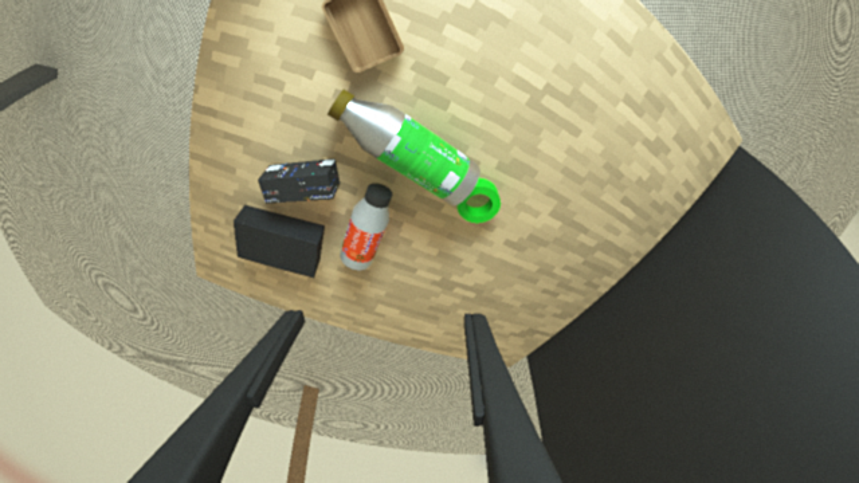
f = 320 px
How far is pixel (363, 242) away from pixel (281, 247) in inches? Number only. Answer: 4.6
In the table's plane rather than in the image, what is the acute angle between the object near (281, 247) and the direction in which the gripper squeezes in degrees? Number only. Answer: 21
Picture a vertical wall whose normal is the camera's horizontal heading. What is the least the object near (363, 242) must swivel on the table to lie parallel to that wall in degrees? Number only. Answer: 67
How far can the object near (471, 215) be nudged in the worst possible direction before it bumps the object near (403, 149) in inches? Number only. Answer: 0.4
